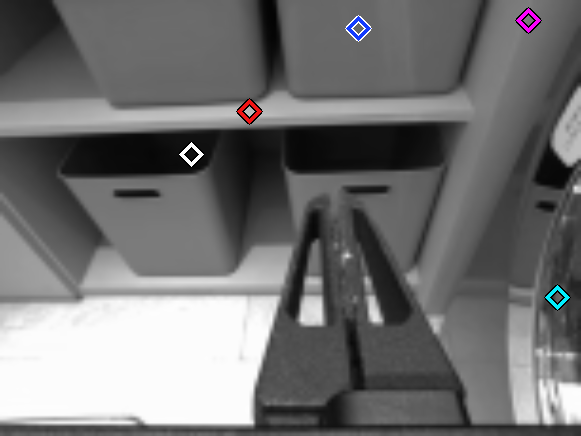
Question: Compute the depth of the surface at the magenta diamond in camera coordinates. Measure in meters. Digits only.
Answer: 0.373

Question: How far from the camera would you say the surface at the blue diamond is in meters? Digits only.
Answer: 0.457

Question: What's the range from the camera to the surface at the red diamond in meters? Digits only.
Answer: 0.539

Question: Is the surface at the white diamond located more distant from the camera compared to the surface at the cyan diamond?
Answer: yes

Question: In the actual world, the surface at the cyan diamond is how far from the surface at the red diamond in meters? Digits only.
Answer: 0.413

